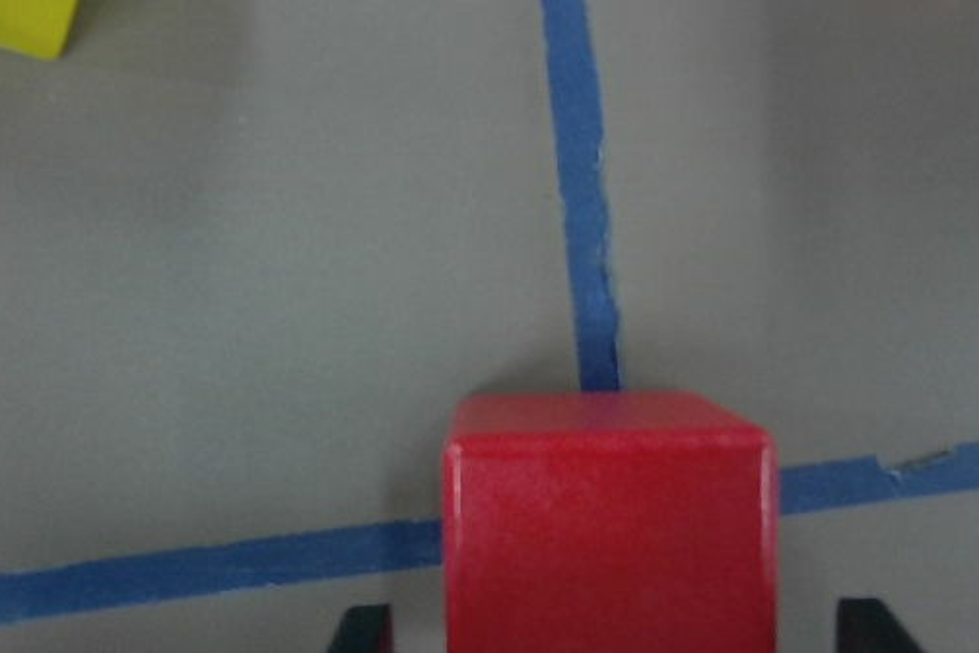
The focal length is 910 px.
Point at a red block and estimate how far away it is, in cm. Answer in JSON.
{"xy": [608, 515], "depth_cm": 13.5}
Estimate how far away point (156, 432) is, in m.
0.18
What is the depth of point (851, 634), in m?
0.14
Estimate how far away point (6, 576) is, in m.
0.18
